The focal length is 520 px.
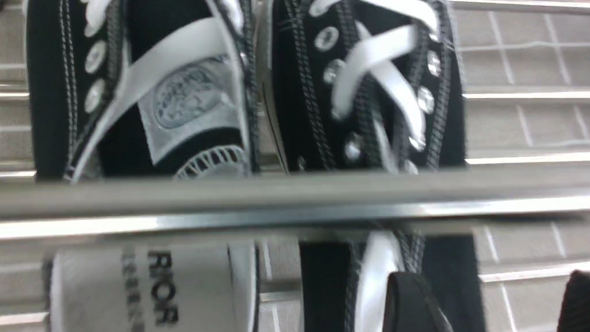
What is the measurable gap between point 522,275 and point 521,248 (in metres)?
0.018

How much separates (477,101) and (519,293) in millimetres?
135

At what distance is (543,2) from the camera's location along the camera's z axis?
398 millimetres

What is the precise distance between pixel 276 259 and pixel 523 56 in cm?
24.3

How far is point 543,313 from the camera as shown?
323mm

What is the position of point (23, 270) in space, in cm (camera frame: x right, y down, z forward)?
(-14.2, 5.5, 27.0)

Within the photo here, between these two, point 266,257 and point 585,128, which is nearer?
point 266,257

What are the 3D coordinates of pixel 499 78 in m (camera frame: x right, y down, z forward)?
(0.148, -0.063, 0.378)

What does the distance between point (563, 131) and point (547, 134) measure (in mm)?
14

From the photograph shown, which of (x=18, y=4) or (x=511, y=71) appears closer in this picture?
(x=18, y=4)

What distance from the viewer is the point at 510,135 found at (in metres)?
0.364

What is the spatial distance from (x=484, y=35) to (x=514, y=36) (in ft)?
0.084

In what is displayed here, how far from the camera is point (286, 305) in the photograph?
0.954 feet

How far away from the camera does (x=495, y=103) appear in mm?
370

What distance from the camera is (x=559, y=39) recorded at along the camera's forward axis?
40.2 centimetres

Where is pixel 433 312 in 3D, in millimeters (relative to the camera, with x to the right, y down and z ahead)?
(26, 27, 96)

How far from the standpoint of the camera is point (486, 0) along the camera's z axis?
39.1 centimetres

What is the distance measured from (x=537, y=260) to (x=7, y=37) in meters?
0.356

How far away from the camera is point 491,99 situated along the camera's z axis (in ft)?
1.213

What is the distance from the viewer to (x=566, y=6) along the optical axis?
1.313 ft
